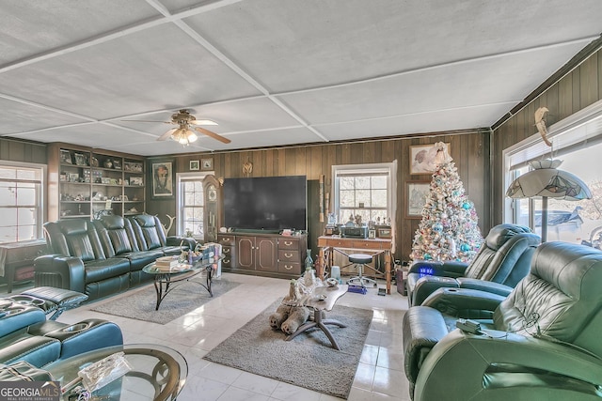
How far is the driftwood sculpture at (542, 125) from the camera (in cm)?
253.3
